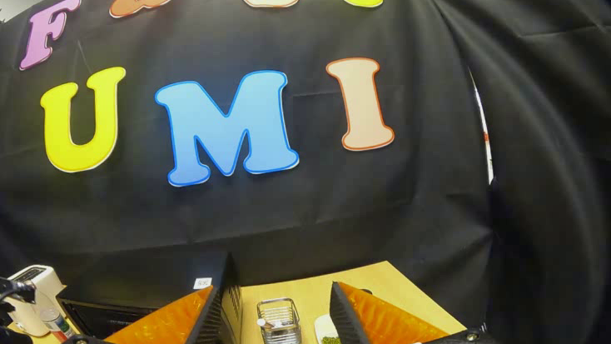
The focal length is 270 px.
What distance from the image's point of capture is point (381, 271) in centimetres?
68.0

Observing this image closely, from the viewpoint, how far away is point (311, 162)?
0.695 meters

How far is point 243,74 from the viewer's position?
2.116 ft

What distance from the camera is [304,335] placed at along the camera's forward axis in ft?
1.461

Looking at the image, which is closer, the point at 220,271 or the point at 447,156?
the point at 220,271

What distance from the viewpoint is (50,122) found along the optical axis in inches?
19.13

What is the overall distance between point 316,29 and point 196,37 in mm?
345

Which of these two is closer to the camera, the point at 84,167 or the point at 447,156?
the point at 84,167

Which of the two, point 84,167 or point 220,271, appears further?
point 84,167

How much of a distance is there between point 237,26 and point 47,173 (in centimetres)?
74.2

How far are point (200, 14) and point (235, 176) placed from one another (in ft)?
1.806

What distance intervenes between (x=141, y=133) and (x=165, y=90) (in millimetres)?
144

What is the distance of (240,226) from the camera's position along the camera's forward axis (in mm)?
666

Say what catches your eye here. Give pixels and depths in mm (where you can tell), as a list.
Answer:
- basket (280, 326): 431 mm
- oven (226, 308)

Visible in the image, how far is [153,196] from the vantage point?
609 millimetres

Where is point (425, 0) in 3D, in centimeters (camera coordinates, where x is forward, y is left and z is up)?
(70.9, -47.1, 70.4)

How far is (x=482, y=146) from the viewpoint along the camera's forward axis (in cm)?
74.0

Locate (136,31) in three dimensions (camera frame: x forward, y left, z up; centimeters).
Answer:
(55.6, 46.9, 47.6)
